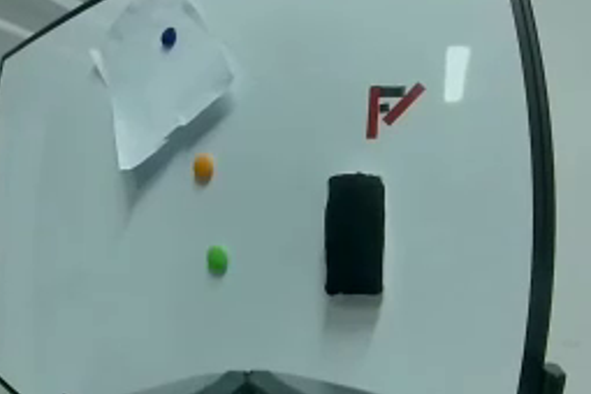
Operator: Determine whether the black eraser is narrower than 30 mm.
Robot: No
Operator: The black eraser: how long?
Robot: Around 110 mm
Operator: How far back from the lens is the black eraser?
Robot: Around 317 mm
